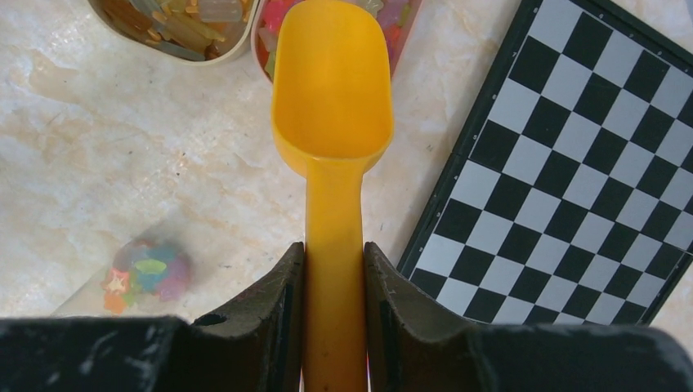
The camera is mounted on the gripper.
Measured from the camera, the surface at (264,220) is 0.309 meters away.
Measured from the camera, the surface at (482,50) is 0.297 meters away.
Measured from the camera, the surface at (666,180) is 0.344 meters away.
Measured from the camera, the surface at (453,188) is 0.307 meters away.
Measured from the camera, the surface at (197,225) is 0.300 meters away.
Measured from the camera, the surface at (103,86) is 0.258 meters away.
